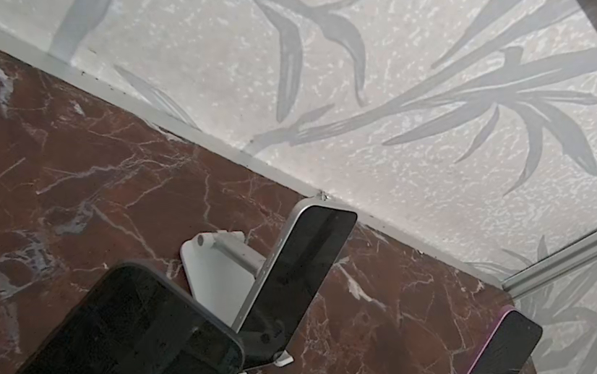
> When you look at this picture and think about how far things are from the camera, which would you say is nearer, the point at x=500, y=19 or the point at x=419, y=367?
The point at x=500, y=19 is the nearer one.
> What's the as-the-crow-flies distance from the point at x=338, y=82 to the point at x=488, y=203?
roughly 337mm
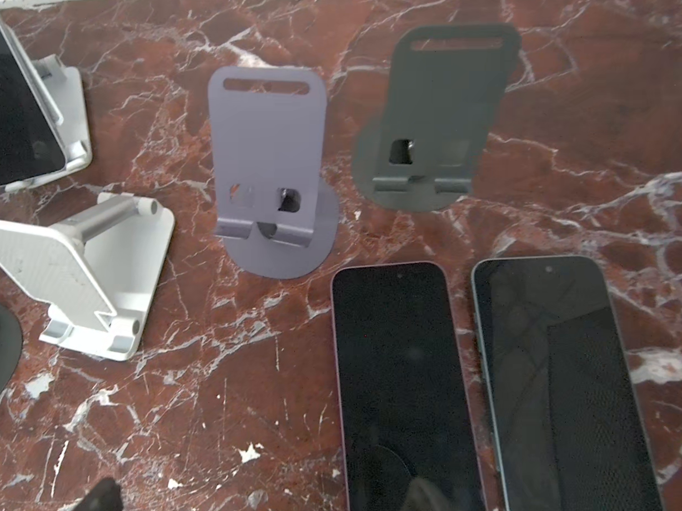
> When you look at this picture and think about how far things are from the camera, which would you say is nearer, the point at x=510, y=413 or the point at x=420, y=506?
The point at x=420, y=506 is the nearer one.
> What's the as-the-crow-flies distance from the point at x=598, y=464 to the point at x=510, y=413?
roughly 44mm
